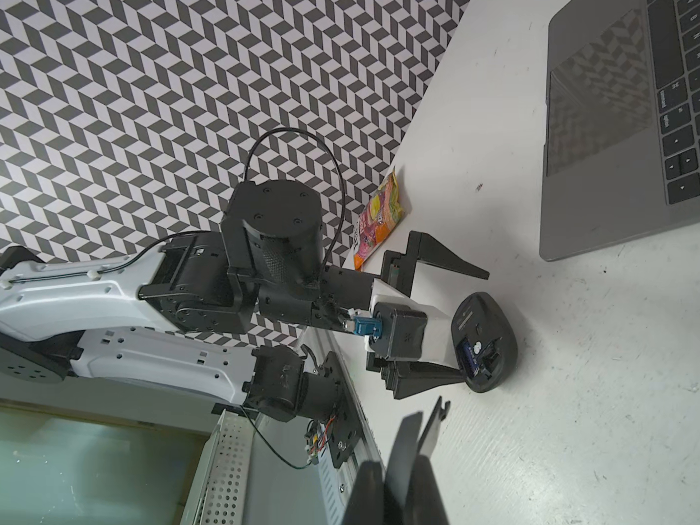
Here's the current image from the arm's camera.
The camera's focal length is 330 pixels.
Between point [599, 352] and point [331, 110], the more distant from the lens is point [331, 110].
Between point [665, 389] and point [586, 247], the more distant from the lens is point [586, 247].
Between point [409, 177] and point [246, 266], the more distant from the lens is point [409, 177].
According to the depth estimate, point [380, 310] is 24 cm from the camera.
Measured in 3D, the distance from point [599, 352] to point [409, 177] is 37 cm.
